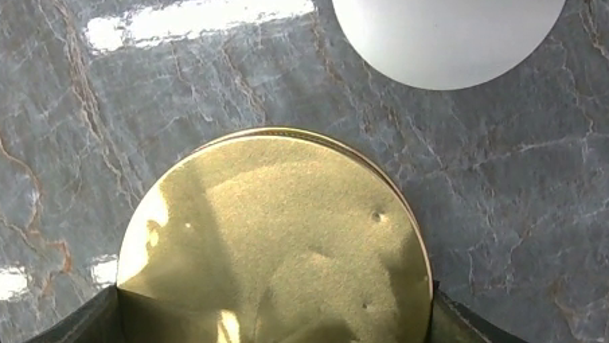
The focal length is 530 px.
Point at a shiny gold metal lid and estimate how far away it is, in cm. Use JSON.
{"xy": [276, 285], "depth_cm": 13.1}
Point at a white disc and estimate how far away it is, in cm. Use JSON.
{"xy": [449, 16], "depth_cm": 18.3}
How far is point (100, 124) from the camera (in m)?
0.209
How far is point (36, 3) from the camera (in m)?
0.205
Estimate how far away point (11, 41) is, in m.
0.209
